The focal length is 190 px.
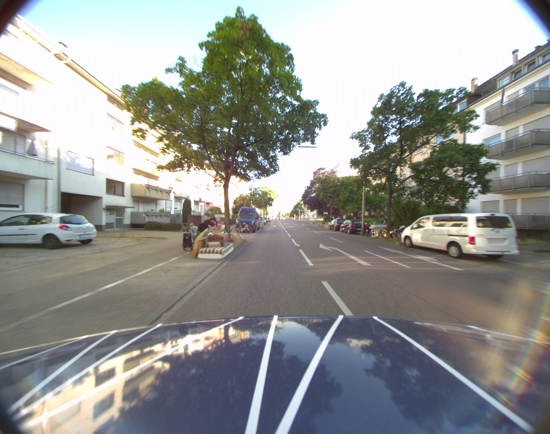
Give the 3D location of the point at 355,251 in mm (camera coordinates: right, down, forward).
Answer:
(3840, 1576, 9330)

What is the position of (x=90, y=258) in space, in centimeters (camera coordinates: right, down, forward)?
(-675, 144, 702)

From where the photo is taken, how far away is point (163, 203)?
24.6m

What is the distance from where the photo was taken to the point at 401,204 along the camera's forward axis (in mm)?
15205

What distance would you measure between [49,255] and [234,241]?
7.44 meters

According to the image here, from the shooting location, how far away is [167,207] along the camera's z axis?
25464 millimetres

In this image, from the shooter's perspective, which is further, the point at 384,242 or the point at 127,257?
the point at 384,242

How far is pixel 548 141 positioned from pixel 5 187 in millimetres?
32417

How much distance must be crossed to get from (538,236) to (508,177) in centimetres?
483

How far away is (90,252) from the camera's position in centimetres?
826

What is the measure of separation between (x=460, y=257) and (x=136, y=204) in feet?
82.0

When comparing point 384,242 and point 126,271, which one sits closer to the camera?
point 126,271

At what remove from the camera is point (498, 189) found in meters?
14.6

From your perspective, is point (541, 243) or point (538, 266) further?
point (541, 243)

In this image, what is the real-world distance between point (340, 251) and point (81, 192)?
59.8 ft

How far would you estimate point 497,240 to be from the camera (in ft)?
22.9

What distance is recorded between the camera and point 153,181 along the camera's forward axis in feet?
74.2

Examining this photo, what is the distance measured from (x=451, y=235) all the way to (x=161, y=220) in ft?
79.5

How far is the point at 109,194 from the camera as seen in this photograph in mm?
16651

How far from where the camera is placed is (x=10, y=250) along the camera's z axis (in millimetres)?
8037

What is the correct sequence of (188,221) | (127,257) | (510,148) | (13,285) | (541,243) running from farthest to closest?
1. (188,221)
2. (510,148)
3. (541,243)
4. (127,257)
5. (13,285)

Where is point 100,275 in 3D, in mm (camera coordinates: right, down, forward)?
(-4806, 1545, 5279)

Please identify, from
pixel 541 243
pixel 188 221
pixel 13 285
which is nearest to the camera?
pixel 13 285
